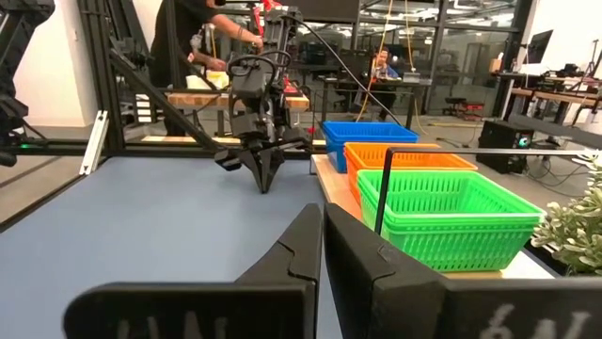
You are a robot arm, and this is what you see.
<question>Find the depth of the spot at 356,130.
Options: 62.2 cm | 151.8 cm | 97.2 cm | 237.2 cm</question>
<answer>62.2 cm</answer>
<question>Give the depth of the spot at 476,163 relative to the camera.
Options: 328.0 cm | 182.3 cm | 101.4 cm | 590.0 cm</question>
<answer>328.0 cm</answer>
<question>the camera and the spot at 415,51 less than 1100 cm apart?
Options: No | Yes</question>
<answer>Yes</answer>
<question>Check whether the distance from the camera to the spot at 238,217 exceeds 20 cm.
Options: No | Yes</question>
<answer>Yes</answer>
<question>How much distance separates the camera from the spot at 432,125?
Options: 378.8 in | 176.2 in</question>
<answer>176.2 in</answer>
